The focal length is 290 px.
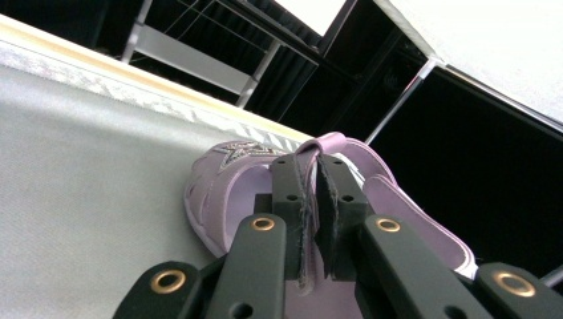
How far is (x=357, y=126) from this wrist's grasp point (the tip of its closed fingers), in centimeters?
157.8

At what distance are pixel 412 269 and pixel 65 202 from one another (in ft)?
0.501

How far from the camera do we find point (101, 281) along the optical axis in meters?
0.119

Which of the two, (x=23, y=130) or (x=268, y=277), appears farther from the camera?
(x=23, y=130)

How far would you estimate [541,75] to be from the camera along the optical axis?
29.9 cm

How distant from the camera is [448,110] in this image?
927mm

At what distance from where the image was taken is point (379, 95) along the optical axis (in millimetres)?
1556

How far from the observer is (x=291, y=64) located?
1835 mm

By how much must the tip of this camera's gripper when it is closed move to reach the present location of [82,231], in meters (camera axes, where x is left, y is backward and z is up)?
(0.101, -0.018, -0.026)

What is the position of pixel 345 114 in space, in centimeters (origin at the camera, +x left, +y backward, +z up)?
(-36.4, -163.4, 25.4)

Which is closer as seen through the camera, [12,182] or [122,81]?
[12,182]

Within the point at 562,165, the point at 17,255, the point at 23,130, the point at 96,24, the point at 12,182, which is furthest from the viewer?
the point at 96,24

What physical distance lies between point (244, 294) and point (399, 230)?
0.039m

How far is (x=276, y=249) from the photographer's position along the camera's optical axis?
63mm

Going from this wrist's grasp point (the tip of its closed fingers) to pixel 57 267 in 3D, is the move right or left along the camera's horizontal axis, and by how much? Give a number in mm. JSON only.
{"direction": "left", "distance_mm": 99}

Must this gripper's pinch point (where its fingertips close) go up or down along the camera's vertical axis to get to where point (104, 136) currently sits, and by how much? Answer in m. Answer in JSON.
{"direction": "up", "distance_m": 0.023}

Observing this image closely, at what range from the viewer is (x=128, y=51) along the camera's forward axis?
141.0 cm

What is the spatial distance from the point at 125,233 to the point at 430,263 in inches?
5.43

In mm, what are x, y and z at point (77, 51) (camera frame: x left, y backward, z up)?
(181, -254, 96)

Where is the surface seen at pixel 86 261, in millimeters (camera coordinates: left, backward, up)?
(83, -122, -43)

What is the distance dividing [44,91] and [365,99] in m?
1.571

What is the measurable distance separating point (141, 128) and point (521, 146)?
3.119 ft

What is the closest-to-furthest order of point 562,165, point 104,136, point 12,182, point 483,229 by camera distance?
point 12,182 < point 104,136 < point 562,165 < point 483,229

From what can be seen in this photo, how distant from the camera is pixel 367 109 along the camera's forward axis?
1599mm

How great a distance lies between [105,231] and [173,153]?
3.51 inches

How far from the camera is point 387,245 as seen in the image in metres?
0.064

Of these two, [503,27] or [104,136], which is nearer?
[104,136]
